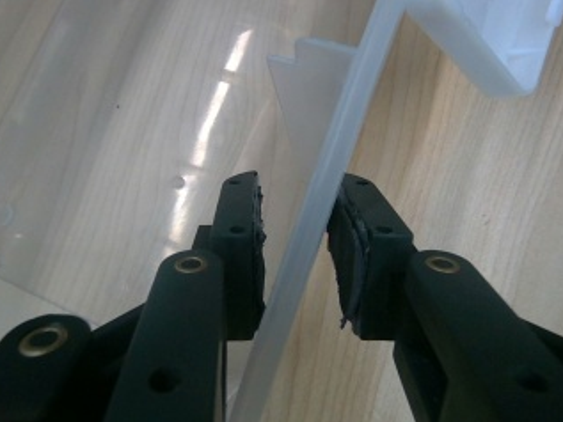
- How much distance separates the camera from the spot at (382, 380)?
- Around 0.151 metres.
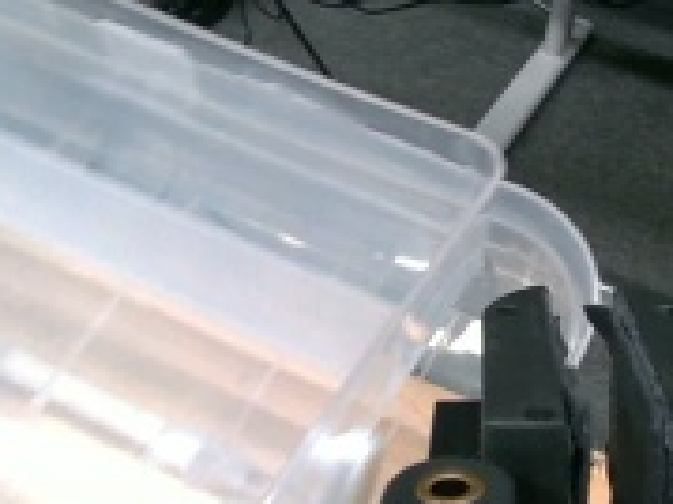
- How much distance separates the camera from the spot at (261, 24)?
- Around 1.673 metres.
